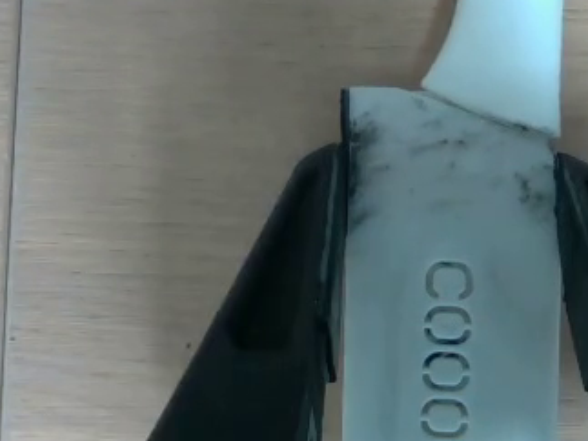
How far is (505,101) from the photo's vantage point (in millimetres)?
117

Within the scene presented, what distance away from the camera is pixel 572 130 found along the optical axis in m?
0.128

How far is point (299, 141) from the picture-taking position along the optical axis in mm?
141

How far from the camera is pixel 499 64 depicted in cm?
11.8

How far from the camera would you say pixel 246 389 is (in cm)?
7.6

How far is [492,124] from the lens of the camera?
11.8 cm

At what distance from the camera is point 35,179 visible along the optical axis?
0.499ft

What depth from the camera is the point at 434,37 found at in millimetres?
135

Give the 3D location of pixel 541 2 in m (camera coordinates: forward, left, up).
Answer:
(0.118, -0.053, 0.047)

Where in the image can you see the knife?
[454,279]
